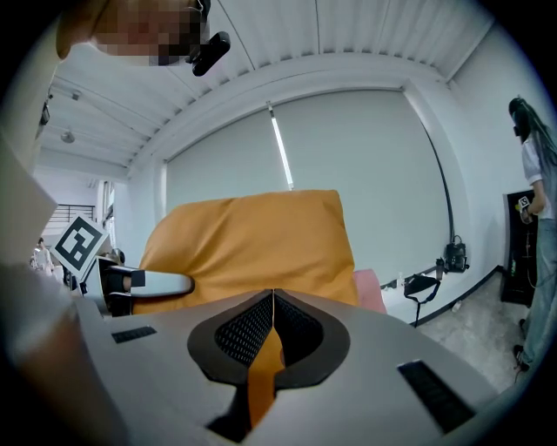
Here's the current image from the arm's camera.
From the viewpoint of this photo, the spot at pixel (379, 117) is 0.979 metres away.
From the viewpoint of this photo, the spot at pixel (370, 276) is 0.615 metres away.
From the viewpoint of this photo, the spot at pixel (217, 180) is 1.319 metres away.
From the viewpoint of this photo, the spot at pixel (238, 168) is 1.271 metres away.
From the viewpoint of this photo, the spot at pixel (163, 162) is 1.474 metres away.
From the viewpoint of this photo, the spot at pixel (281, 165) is 1.188 metres away.
